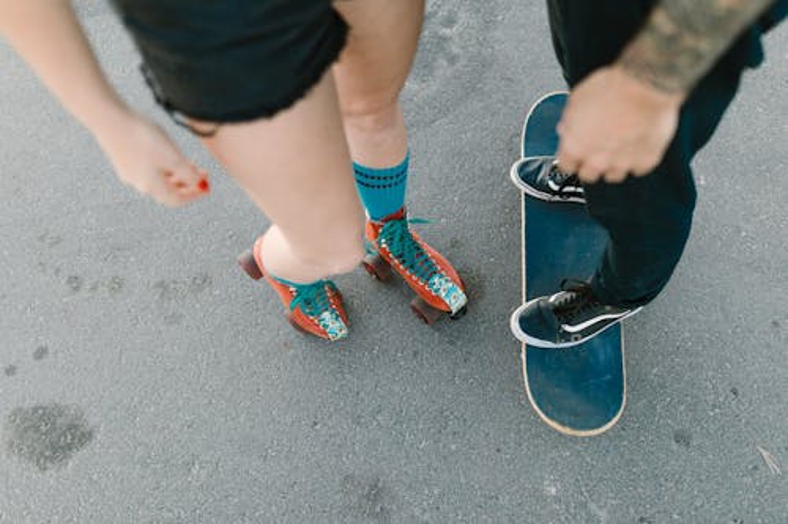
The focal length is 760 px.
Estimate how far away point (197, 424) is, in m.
1.662
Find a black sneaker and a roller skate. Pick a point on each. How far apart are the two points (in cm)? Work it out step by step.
Black sneaker: pixel (564, 317), depth: about 155.8 cm
Roller skate: pixel (413, 268), depth: about 171.0 cm
Offset across the image: about 32.3 cm
Depth offset = 171.0 - 155.8 = 15.2 cm
Total distance = sqrt(offset across the image^2 + depth offset^2) = sqrt(32.3^2 + 15.2^2) = 35.7 cm
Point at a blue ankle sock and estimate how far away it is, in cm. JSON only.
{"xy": [382, 188], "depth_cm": 152.1}
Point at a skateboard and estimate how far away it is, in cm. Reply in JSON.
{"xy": [546, 263], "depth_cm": 177.7}
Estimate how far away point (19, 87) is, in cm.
218.6
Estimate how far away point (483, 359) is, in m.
1.690
